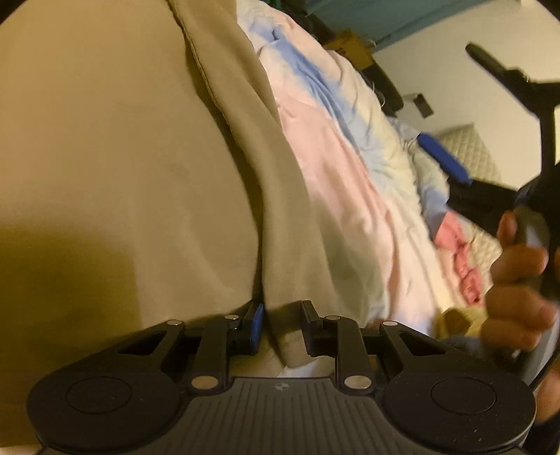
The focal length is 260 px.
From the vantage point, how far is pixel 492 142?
1125mm

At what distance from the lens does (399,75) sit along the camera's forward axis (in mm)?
1489

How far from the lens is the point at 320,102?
1.102 ft

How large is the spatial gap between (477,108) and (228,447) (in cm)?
189.4

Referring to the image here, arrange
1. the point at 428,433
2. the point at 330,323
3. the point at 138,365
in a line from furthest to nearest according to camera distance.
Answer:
the point at 330,323
the point at 138,365
the point at 428,433

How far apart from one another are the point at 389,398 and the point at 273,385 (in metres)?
0.030

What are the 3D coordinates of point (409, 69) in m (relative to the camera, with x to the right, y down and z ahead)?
(0.919, -1.259, 1.427)

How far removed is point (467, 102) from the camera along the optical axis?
3.904ft

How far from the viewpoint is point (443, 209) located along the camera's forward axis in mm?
807

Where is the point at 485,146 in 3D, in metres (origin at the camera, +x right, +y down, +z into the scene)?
(1.203, -0.577, 1.130)

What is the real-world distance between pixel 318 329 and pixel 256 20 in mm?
444

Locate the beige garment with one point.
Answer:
[140, 158]

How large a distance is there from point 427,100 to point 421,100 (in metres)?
0.046

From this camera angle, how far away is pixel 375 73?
1.397 metres

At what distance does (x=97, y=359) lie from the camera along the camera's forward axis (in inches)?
2.34

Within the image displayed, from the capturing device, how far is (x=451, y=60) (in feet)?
3.916

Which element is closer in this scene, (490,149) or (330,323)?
(330,323)

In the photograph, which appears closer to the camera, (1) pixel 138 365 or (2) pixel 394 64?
(1) pixel 138 365
